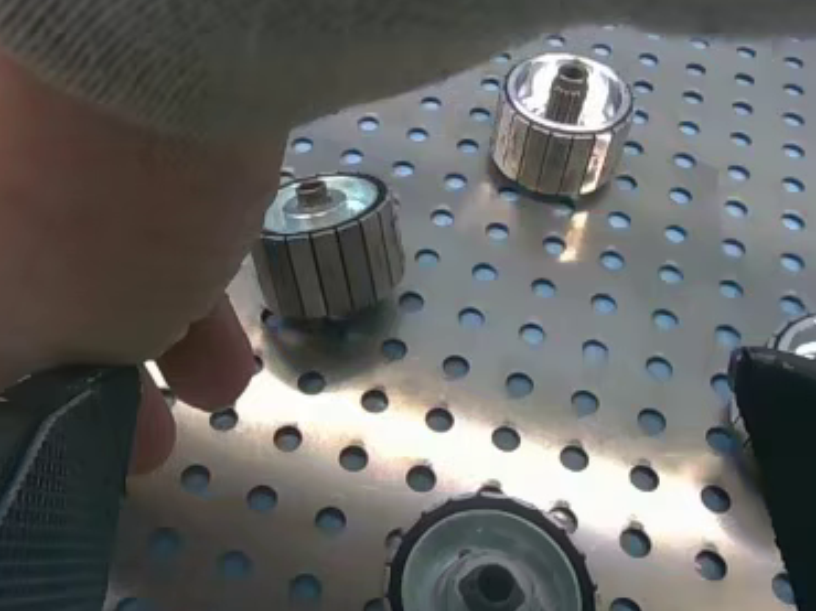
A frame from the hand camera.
Q1. Could you estimate how far the metal roller at (565,109) is from the camera? Use a full sentence.
A1. Along the camera's viewing axis, the metal roller at (565,109) is 24 cm out.

Q2. Could you tell me the width of the metal roller at (565,109)? Use a full sentence.
A2. The metal roller at (565,109) has a width of 4 cm.

